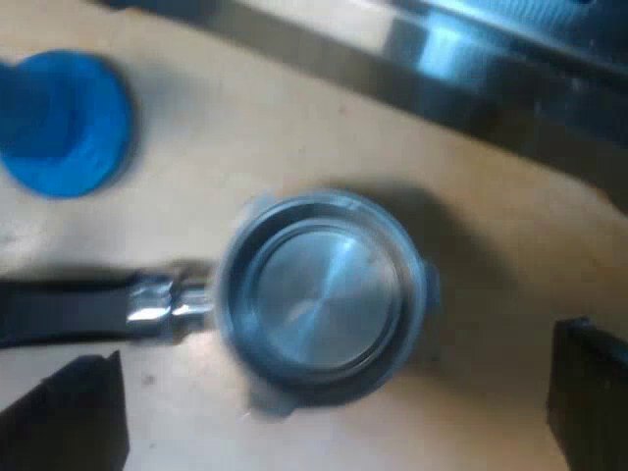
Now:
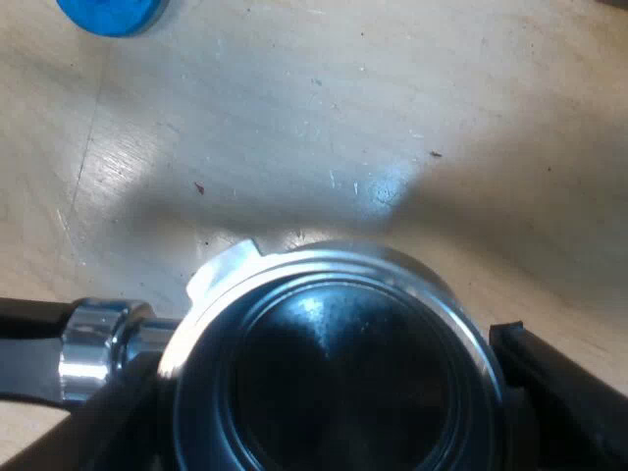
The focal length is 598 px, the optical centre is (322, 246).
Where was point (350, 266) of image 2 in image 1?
moved
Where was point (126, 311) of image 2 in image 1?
moved
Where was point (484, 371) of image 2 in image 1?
moved
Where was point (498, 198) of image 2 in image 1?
[504, 412]
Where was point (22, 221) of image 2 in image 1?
out of view
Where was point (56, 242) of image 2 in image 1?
out of view
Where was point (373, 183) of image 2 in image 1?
hidden
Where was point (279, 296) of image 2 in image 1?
moved
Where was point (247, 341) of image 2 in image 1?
moved
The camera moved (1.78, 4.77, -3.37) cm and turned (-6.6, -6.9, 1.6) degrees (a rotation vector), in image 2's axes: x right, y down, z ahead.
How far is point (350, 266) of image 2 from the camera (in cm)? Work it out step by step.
Match in image 1: it moved, so can't triangulate
Estimated depth ≈ 10.0 cm
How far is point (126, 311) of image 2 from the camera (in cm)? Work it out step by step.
Match in image 1: it moved, so can't triangulate
Estimated depth ≈ 13.9 cm
